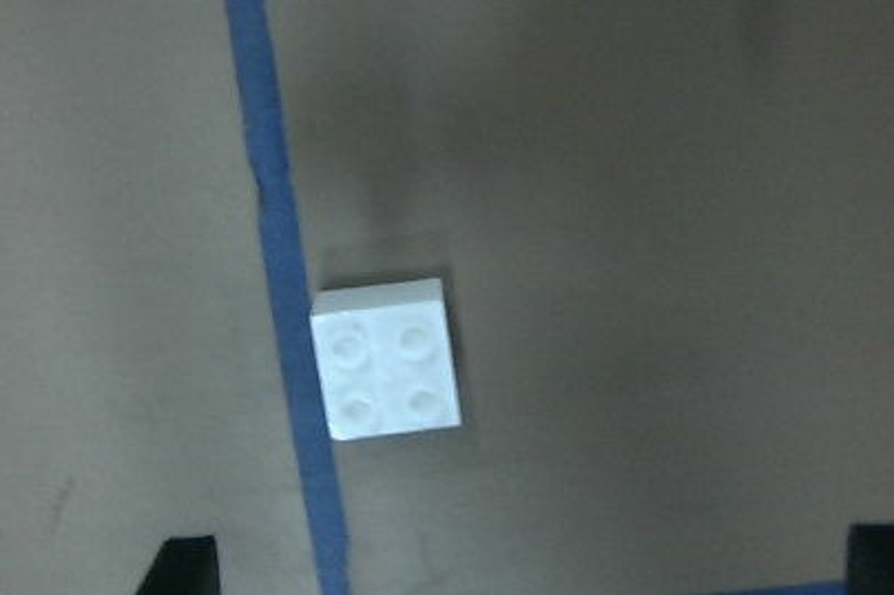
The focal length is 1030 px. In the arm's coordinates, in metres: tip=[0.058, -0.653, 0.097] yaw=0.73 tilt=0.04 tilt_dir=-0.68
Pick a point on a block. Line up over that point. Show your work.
Block: at (390, 361)
Going straight down, the gripper lands at: (495, 347)
Error right in the picture ≈ -0.025 m
Error up in the picture ≈ 0.004 m
Picture right, in the arm's axes = (cos(yaw), sin(yaw)) = (cos(0.73), sin(0.73)) = (0.745, 0.667)
Picture up, in the arm's axes = (-sin(yaw), cos(yaw)) = (-0.667, 0.745)
Move = error right · picture right + error up · picture up = -0.025 · (0.745, 0.667) + 0.004 · (-0.667, 0.745) = (-0.021, -0.014) m
New position = tip + move = (0.058, -0.653) + (-0.021, -0.014) = (0.037, -0.667) m
Length of the move = √((-0.021)² + (-0.014)²) = 0.025 m
Lined up to begin with (within 0.02 m)? 0.025 ≥ 0.02, so no
